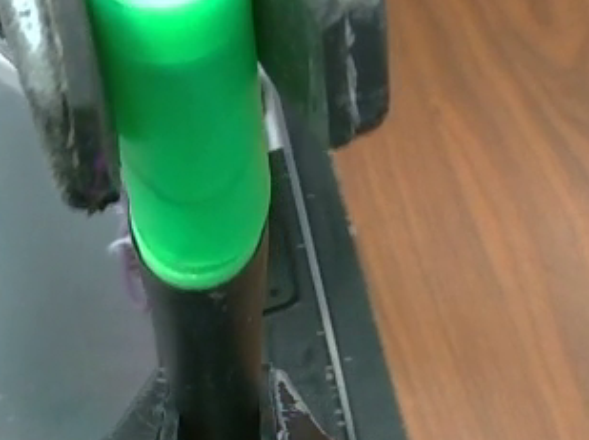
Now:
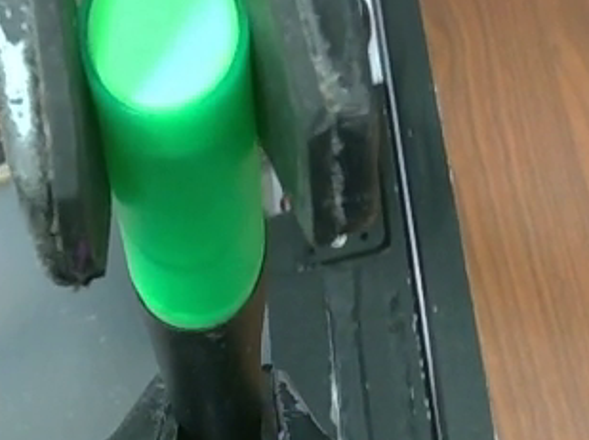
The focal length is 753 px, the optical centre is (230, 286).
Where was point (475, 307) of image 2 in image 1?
[386, 351]
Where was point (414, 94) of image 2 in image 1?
[312, 160]
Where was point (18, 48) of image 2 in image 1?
moved
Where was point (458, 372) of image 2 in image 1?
[375, 416]
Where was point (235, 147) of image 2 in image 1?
moved
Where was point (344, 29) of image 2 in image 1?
moved
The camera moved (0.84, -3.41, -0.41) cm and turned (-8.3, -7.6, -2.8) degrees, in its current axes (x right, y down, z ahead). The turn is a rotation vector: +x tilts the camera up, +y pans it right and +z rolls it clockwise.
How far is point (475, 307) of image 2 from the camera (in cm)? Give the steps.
Same point in image 1: (386, 351)
Lens distortion: small
Without the rotation = (386, 351) rotated by (8.3, 7.6, 2.8) degrees = (492, 252)
Parallax in y = 252 - 307 = -55 px
Pixels from centre = 252 - 286 = -34 px
Depth = (focal length * move down - pixels from centre * move ahead) / parallax = (753 * (-3.41) - (-34) * (-0.41)) / (-55) = (-2567.73 - 13.94) / (-55) = -2581.67 / (-55) = 46.9 cm
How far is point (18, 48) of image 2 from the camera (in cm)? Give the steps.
Same point in image 1: it moved, so can't triangulate
Estimated depth: about 5.7 cm
